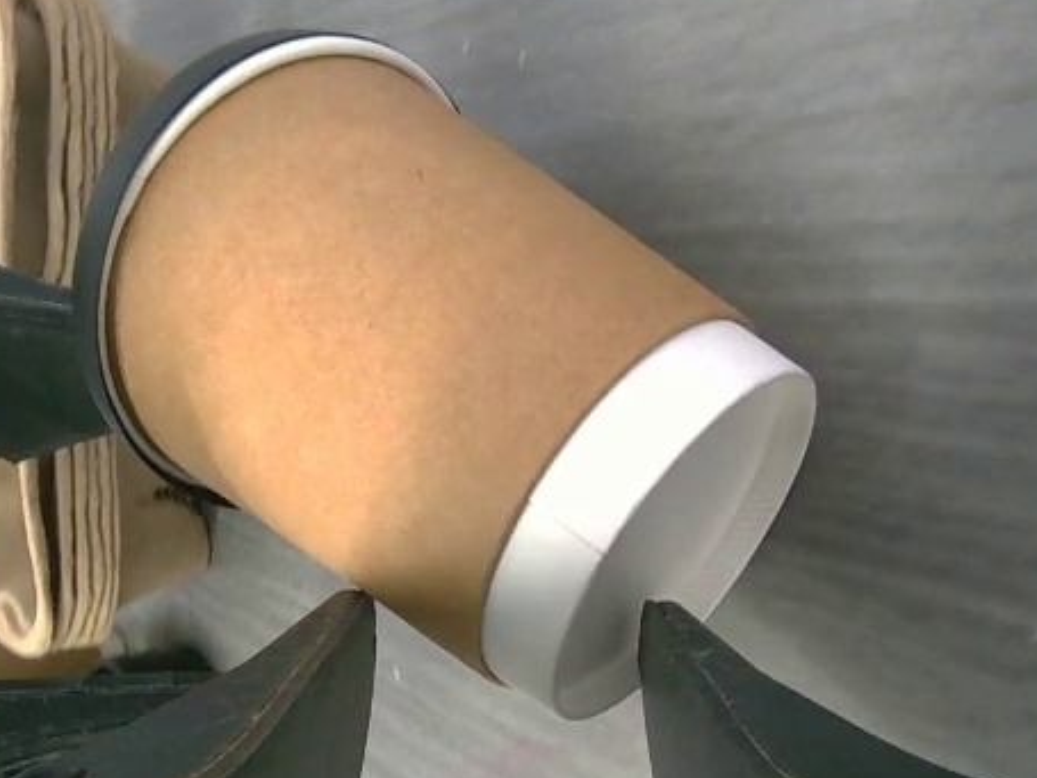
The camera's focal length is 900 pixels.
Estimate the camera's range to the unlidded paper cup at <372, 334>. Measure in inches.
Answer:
The image puts the unlidded paper cup at <372, 334> at a depth of 4.5 inches.
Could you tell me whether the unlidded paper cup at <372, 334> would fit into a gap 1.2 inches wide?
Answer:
no
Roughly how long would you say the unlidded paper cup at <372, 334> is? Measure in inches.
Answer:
Judging from the image, the unlidded paper cup at <372, 334> is about 4.6 inches long.
